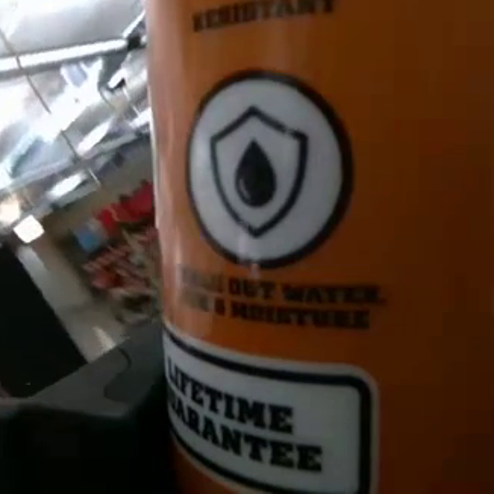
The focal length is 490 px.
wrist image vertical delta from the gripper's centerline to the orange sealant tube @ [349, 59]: up: 54 mm
